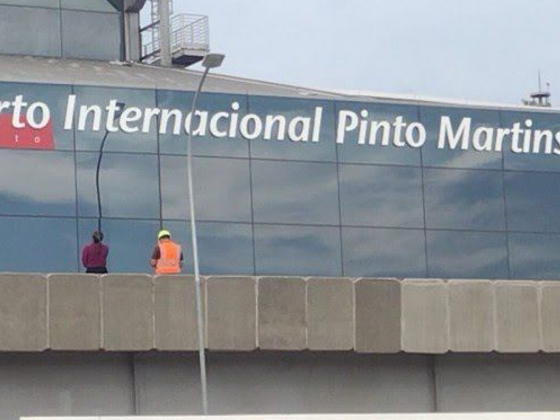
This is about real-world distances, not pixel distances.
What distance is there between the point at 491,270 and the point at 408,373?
23.8 metres

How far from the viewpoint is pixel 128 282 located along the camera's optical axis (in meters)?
30.0

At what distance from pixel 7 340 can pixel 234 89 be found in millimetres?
29509

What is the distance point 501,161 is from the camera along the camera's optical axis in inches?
2262

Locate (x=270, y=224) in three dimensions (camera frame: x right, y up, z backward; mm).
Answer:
(-283, -421, -53769)

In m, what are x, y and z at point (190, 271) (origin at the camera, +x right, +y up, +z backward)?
(-2.49, -1.73, -51.02)

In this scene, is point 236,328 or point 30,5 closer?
point 236,328

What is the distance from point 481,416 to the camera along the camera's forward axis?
1571 cm

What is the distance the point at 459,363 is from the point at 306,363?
306 cm

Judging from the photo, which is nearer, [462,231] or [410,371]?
[410,371]

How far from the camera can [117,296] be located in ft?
98.4

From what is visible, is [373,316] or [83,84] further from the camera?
[83,84]

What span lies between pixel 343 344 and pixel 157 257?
4.37 meters

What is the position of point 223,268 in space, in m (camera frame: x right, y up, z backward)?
(-1.64, -1.71, -52.92)

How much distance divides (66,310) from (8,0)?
1278 inches

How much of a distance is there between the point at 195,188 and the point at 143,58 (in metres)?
11.8

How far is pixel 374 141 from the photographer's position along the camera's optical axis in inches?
2181

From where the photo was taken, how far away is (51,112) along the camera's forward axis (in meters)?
51.3

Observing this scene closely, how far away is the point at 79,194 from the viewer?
51.1 meters

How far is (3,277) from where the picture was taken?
95.2ft

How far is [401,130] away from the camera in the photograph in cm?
5595
